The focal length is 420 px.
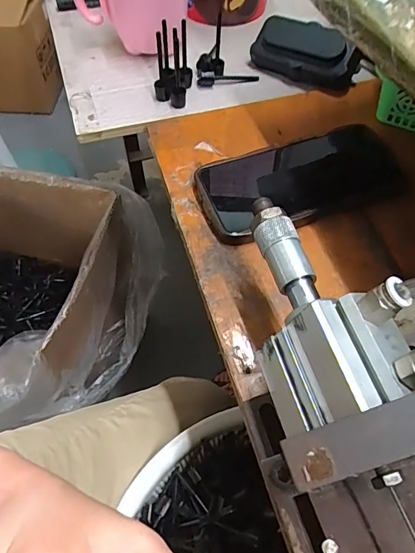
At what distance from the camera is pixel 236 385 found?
0.885ft

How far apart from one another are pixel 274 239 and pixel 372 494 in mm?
139

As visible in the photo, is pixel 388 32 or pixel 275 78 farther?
pixel 275 78

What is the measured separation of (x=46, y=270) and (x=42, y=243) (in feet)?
0.245

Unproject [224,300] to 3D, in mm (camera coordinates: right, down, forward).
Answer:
(12, 17, 299)

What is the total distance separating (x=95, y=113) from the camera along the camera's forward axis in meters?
0.402

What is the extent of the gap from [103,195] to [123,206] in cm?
4.5

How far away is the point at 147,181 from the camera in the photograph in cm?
129.1

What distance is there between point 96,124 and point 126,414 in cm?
29.5

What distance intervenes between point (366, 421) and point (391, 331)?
0.161 ft

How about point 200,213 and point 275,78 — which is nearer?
point 200,213

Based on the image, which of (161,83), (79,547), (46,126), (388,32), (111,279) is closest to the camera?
(79,547)

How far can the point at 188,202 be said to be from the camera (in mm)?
346

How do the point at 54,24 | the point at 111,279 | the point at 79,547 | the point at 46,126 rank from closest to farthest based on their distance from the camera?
the point at 79,547 < the point at 54,24 < the point at 111,279 < the point at 46,126

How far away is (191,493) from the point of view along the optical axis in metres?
0.399

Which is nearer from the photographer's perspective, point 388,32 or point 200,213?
point 388,32

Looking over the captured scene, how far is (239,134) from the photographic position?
0.391 meters

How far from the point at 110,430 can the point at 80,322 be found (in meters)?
0.250

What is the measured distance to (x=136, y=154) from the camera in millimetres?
1153

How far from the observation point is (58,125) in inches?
53.40

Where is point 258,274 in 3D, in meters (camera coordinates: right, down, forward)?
(0.038, -0.001, 0.309)

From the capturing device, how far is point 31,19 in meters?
1.213

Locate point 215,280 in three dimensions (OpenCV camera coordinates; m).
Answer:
(0.006, 0.003, 0.307)
